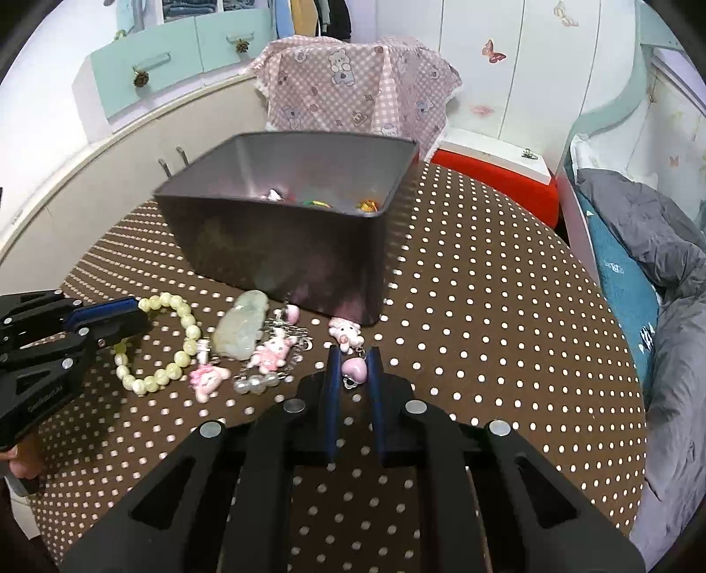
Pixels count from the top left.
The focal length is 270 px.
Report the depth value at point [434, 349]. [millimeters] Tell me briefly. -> Relative to the camera, point [434, 349] sits at a depth of 138 millimeters.
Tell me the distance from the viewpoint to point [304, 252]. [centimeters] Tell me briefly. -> The distance between the lens and point [304, 252] is 11.6 centimeters.
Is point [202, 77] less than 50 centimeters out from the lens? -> Nope.
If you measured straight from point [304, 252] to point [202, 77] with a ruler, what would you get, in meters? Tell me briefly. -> distance from point [304, 252] to point [202, 77] is roughly 0.972 meters
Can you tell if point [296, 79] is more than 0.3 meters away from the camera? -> Yep.
